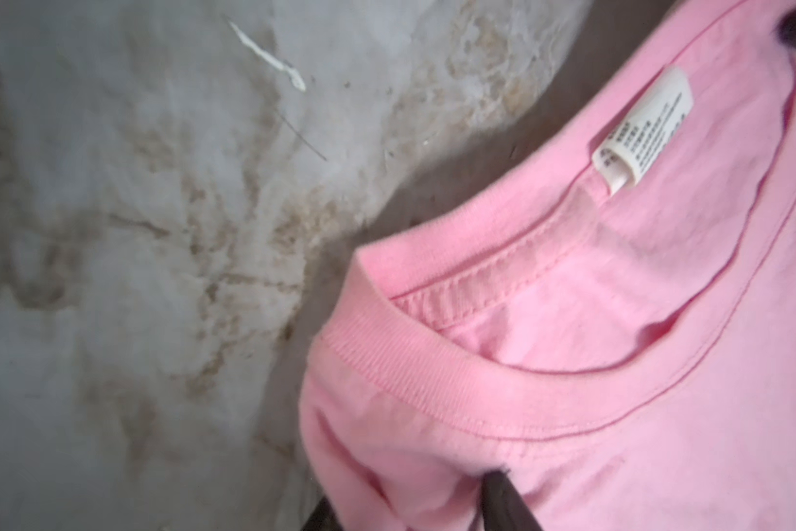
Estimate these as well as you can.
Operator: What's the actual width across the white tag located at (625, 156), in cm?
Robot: Close to 1.5 cm.
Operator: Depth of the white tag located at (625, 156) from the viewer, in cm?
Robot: Approximately 9.4 cm.
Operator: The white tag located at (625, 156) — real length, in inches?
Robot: About 1.5 in, I think.
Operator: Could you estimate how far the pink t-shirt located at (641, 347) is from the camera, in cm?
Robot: Around 11.2 cm.
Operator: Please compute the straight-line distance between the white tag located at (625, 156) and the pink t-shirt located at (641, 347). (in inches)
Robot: Close to 2.3 in.
